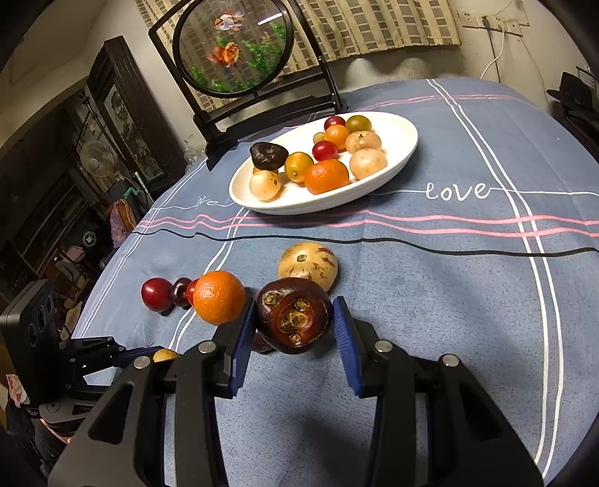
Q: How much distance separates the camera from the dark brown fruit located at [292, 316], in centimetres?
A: About 11.2 cm from the camera.
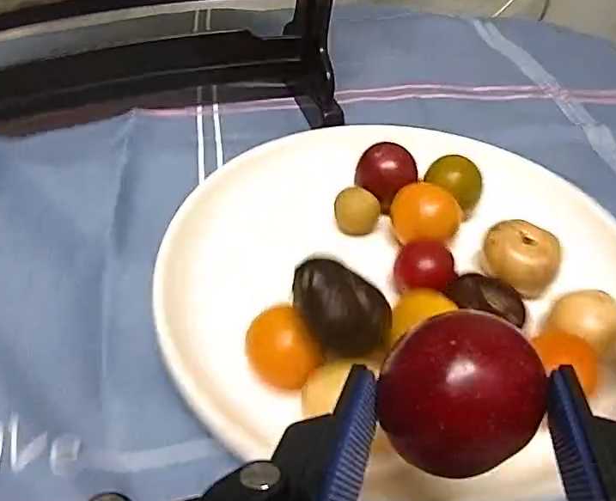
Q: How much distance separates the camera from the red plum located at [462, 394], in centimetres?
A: About 10.1 cm from the camera.
